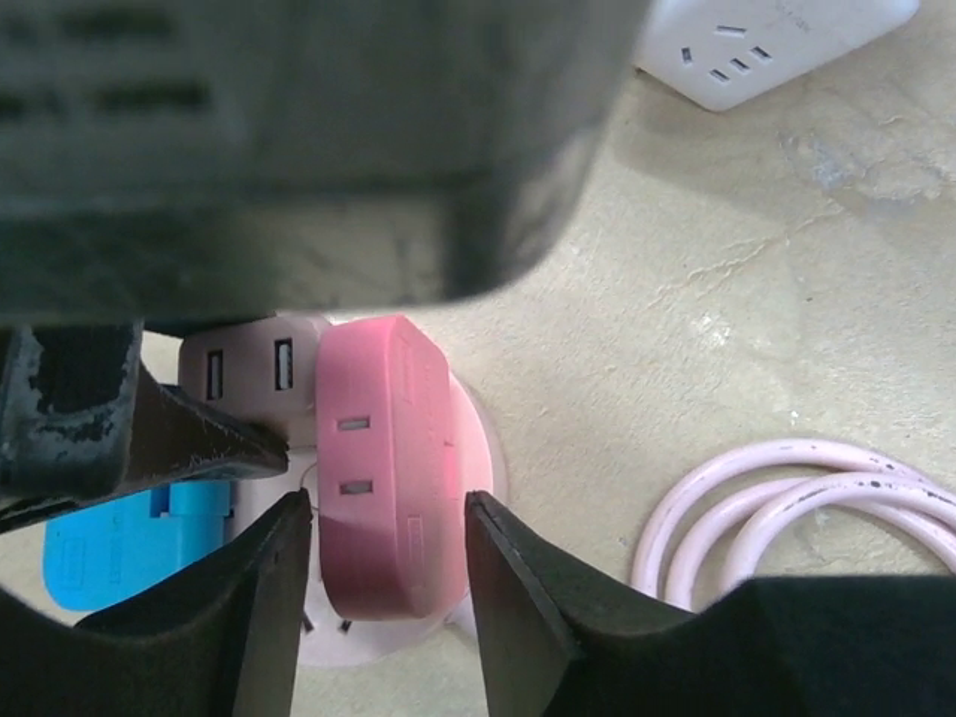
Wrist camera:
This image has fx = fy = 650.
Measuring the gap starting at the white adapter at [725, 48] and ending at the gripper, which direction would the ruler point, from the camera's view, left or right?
left
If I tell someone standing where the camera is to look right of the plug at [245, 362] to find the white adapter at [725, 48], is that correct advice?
yes
